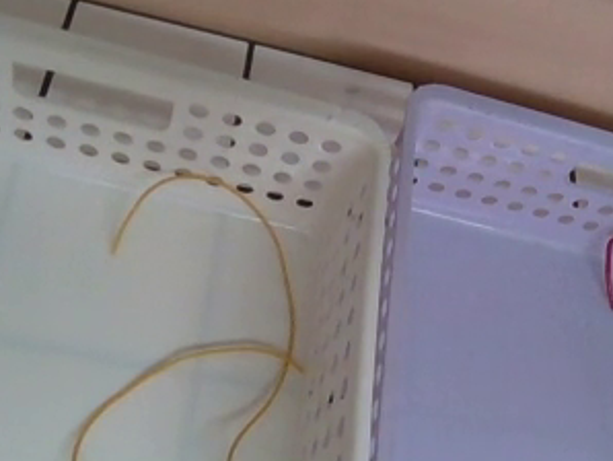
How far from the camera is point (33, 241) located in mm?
370

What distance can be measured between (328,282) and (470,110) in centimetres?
10.1

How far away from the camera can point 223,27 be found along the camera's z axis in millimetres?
460

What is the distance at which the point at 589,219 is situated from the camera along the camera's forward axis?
41.9 centimetres

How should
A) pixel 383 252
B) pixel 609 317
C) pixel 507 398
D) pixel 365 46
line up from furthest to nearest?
pixel 365 46 → pixel 609 317 → pixel 507 398 → pixel 383 252

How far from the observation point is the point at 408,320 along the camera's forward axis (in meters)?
0.398

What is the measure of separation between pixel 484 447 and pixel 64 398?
0.616 feet

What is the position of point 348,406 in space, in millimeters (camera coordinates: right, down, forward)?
(15, 63, 296)

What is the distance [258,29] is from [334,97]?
58 millimetres

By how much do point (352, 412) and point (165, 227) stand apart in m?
0.144

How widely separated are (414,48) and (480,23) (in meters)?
0.041

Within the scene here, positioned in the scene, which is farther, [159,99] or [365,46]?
[365,46]

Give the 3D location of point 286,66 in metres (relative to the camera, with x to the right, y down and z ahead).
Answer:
(-0.011, -0.093, 0.461)

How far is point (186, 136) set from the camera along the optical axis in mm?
359

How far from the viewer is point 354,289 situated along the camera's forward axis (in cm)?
32.9

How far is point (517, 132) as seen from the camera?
1.225 ft

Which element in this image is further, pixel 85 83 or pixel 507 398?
pixel 507 398

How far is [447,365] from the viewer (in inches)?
15.43

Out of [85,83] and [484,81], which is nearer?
[85,83]

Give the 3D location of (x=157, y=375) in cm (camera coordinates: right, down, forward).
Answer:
(-6.4, 6.2, 35.5)

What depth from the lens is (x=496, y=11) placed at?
0.434 metres

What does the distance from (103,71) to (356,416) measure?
171mm

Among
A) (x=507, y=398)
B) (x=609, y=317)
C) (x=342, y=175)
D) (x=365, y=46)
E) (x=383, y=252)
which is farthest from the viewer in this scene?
(x=365, y=46)
